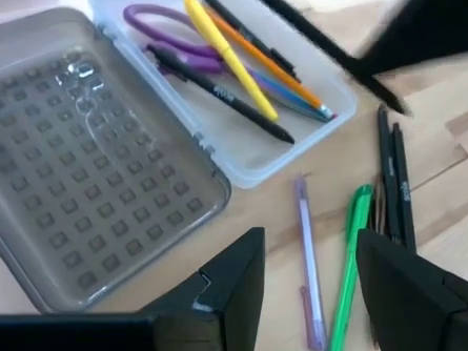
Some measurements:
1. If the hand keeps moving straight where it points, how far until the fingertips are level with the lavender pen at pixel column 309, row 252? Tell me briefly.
130 mm.
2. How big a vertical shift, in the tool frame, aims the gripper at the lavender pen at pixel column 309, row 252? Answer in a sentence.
You need 83 mm down.
